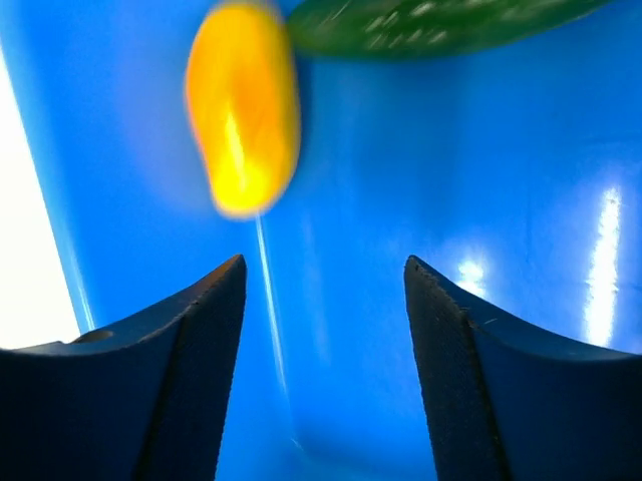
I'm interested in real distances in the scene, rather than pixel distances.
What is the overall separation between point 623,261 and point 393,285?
120mm

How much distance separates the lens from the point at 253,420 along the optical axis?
0.281 m

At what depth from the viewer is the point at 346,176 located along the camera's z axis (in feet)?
0.805

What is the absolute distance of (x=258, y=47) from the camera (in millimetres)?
207

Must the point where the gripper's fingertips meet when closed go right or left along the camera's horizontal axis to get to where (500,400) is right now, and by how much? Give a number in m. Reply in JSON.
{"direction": "right", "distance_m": 0.032}

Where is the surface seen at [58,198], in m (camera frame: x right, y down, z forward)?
(-0.126, -0.021, 0.183)

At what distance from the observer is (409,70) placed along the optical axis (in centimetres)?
21.3

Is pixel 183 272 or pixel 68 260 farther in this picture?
pixel 183 272

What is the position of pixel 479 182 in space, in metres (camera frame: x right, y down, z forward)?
(0.084, -0.033, 0.213)

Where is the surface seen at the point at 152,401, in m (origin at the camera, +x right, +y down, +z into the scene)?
(-0.033, 0.030, 0.074)

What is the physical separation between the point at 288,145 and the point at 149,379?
17.5 centimetres

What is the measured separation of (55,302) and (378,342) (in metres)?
0.371

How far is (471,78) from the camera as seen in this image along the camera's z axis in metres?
0.202

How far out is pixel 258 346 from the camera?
289mm

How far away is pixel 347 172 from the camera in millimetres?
244

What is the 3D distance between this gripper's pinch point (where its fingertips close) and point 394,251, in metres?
0.104

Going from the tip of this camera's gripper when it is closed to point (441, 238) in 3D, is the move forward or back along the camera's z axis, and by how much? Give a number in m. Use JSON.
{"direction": "forward", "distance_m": 0.079}

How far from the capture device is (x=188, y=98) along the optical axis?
21.9 centimetres

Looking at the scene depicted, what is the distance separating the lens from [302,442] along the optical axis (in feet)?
1.031

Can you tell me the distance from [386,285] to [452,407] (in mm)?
158

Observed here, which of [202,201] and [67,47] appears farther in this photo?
[202,201]

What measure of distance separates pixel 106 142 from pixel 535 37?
21.7 cm

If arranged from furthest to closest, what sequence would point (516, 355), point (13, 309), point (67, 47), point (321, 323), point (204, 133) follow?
point (13, 309), point (321, 323), point (204, 133), point (67, 47), point (516, 355)

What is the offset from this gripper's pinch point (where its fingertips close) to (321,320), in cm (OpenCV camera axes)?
(-0.2, 3.8, 13.1)

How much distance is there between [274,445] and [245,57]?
0.876 ft

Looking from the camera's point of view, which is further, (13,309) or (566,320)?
(13,309)

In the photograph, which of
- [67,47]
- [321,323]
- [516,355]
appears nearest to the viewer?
[516,355]
